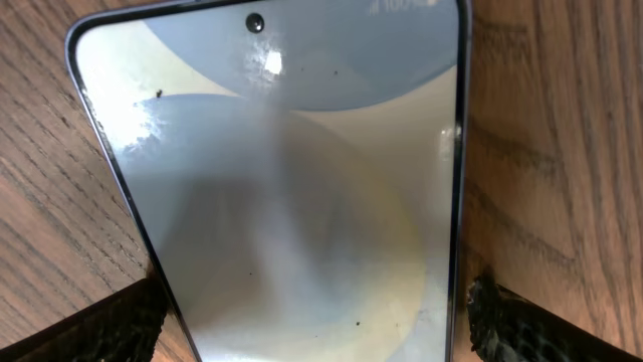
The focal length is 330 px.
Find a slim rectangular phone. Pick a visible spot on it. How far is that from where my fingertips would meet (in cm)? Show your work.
Where the fingertips would meet: pixel (319, 297), depth ≈ 9.5 cm
Slim rectangular phone: pixel (275, 107), depth ≈ 6.4 cm
Ahead = object depth - fingertip depth = 6.4 - 9.5 = -3.1 cm
Right of the fingertips ≈ -0.8 cm
Down from the fingertips ≈ -4.8 cm
Distance = sqrt(ahead^2 + right^2 + down^2) = sqrt((-3.1)^2 + (-0.8)^2 + (-4.8)^2) = 5.8 cm
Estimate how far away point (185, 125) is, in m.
0.066
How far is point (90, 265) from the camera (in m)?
0.092
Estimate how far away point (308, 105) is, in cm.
6.4
